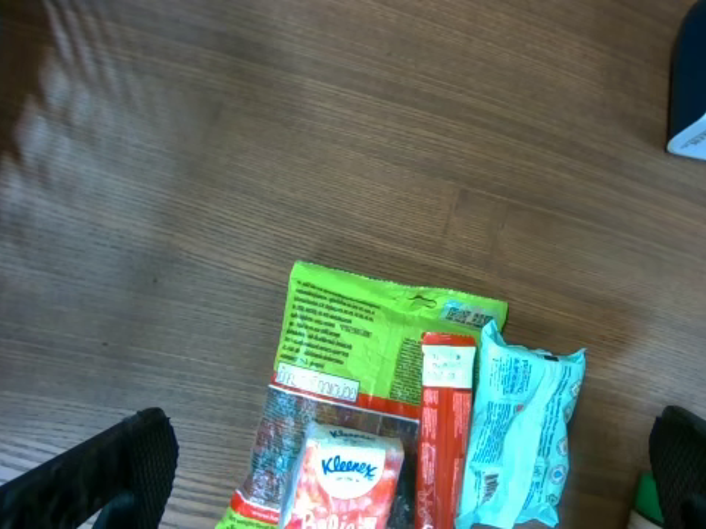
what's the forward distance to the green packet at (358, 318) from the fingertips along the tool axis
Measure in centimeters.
17.2 centimeters
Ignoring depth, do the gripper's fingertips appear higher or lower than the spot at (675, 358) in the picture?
lower
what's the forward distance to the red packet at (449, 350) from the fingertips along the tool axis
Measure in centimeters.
16.6 centimeters
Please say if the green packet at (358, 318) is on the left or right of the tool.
left
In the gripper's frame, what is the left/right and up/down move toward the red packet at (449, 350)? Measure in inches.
0.8 inches right, 4.0 inches down
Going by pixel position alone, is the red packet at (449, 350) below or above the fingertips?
above
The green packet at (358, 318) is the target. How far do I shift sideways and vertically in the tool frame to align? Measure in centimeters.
3.4 centimeters left, 8.2 centimeters down
